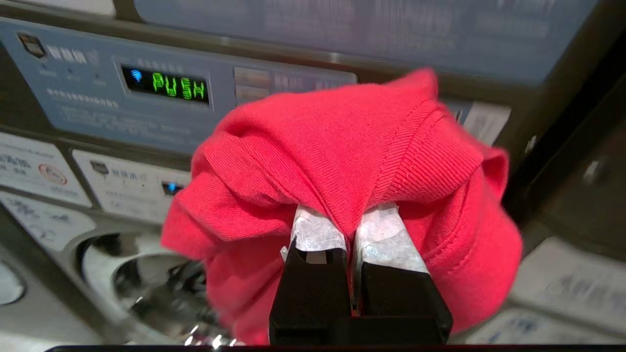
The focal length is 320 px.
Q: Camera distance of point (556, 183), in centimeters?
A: About 30.4cm.
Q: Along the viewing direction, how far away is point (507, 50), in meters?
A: Estimated at 0.213m.
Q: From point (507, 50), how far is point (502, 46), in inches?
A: About 0.2in apart.
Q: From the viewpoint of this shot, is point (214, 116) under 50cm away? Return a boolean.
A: true
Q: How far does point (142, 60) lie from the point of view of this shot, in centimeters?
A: Maybe 24.6cm.
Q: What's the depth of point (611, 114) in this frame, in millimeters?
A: About 252mm from the camera.
